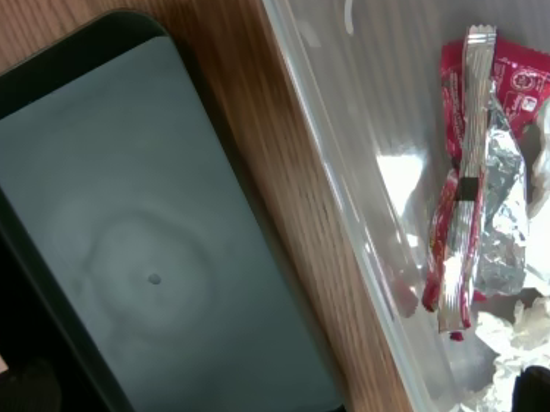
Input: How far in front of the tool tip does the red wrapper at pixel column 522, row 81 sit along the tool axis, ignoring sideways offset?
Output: 12.9 cm
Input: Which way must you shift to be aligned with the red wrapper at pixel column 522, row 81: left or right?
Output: right
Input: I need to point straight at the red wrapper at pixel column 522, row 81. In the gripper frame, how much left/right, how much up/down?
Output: right: 9.7 cm; up: 3.7 cm
